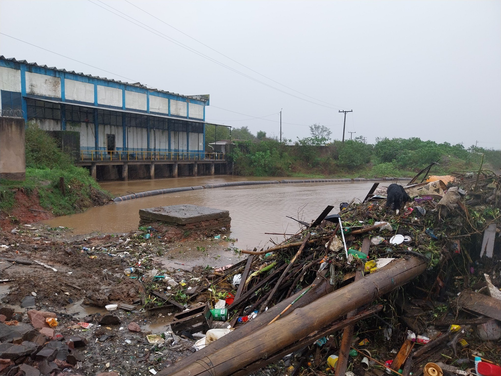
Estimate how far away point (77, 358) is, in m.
3.467
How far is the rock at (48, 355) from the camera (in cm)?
332.6
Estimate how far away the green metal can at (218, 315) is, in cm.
463.7
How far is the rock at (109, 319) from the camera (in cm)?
446.9
